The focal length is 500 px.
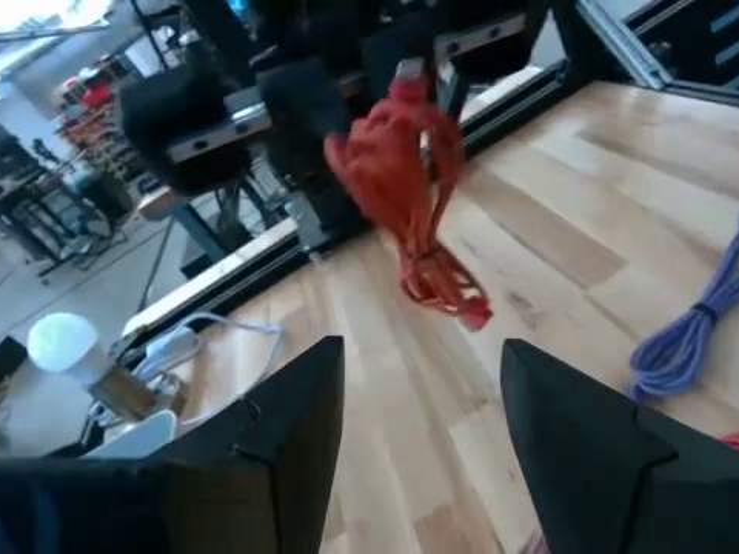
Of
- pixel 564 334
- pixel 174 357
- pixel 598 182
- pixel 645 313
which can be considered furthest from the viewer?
pixel 174 357

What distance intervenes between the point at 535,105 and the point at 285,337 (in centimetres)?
42.3

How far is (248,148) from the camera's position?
239 mm

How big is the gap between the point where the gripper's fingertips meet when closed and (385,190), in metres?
0.055

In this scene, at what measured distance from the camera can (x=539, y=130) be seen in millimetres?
597

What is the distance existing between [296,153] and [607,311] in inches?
9.63

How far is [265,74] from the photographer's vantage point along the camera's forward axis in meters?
0.202

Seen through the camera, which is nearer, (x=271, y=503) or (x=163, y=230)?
(x=271, y=503)

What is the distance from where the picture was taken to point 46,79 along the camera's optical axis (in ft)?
15.241

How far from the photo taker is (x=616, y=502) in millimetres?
63

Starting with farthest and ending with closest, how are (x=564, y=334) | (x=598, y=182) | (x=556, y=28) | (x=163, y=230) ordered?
(x=163, y=230), (x=556, y=28), (x=598, y=182), (x=564, y=334)

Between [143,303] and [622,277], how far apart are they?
3.461 metres

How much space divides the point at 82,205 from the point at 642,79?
18.266 feet

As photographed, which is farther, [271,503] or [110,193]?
[110,193]

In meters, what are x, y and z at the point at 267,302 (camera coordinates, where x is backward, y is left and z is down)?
(-0.626, 0.127, 0.032)

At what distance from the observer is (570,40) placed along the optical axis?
59.6cm

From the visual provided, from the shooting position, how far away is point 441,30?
219mm

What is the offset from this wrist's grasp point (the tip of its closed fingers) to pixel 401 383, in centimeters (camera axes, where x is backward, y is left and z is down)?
(-28.8, -1.1, 6.5)

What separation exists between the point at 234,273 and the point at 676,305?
53.8cm

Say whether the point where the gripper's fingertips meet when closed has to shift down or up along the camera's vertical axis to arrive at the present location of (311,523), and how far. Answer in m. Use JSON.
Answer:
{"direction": "down", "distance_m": 0.018}

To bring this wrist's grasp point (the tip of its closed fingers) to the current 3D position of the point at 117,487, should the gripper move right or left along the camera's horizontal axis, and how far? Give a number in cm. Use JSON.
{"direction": "left", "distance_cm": 3.1}

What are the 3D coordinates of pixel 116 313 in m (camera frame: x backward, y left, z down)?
(-3.507, 1.756, 0.252)

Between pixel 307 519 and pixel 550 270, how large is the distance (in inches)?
14.51

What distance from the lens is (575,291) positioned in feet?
1.223

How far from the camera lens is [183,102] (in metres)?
0.205

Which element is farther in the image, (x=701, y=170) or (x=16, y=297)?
(x=16, y=297)

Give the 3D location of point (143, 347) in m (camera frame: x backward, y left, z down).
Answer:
(-0.671, 0.300, 0.093)
